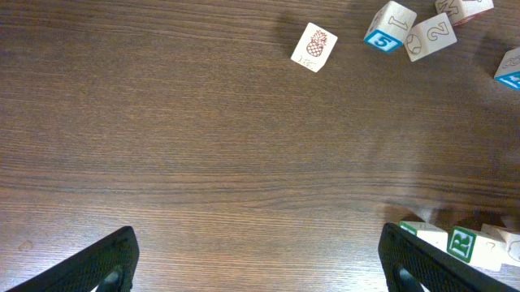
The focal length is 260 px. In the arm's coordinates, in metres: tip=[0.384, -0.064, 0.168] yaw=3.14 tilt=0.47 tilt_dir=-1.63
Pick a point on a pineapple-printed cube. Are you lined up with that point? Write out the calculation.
Pineapple-printed cube: at (317, 43)
Going straight down, the gripper lands at: (254, 181)
Gap right in the picture ≈ 0.057 m
Gap up in the picture ≈ 0.131 m
Picture right, in the arm's axes = (cos(yaw), sin(yaw)) = (cos(3.14), sin(3.14)) = (-1.000, 0.002)
Picture up, in the arm's axes = (-sin(yaw), cos(yaw)) = (-0.002, -1.000)
Move = gap right × picture right + gap up × picture up = 0.057 × (-1.000, 0.002) + 0.131 × (-0.002, -1.000) = (-0.057, -0.131) m
Target = tip + move = (0.384, -0.064) + (-0.057, -0.131) = (0.327, -0.195) m
Distance to move = √((-0.057)² + (-0.131)²) = 0.143 m
Lined up (within 0.02 m)? 0.143 ≥ 0.02, so no
